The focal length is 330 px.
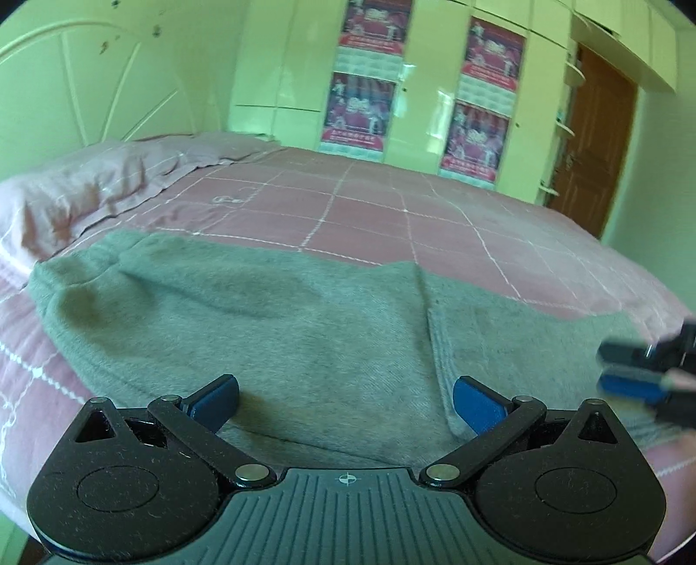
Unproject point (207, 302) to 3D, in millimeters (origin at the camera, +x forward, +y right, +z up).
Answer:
(229, -102, 1)

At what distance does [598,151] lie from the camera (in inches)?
79.08

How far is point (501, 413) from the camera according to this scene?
10.1 cm

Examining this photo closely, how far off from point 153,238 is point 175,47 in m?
1.244

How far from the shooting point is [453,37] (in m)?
1.408

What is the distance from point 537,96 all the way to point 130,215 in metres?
2.292

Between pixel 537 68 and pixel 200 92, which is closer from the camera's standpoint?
pixel 200 92

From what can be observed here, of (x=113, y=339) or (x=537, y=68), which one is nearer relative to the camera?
(x=113, y=339)

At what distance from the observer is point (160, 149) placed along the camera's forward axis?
659mm

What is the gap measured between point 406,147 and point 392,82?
42.6 centimetres

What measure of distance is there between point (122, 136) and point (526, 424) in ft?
4.062

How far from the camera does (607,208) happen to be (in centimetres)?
229.2

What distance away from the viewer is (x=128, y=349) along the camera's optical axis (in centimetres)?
15.9

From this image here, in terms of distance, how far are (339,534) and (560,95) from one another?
8.224 feet

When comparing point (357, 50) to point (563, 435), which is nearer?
point (563, 435)

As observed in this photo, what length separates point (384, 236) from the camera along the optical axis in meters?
0.499

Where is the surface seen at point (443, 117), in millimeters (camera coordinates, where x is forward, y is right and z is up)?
(1703, 598, 1139)

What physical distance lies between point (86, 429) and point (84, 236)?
41.6cm

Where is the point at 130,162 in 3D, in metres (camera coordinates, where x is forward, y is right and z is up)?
(0.542, -0.458, 0.302)

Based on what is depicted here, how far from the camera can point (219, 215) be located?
1.562 ft

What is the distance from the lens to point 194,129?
1.290 metres

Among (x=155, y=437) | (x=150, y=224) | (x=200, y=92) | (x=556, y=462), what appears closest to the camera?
(x=556, y=462)

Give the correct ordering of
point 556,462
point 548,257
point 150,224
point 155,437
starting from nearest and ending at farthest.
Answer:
1. point 556,462
2. point 155,437
3. point 150,224
4. point 548,257
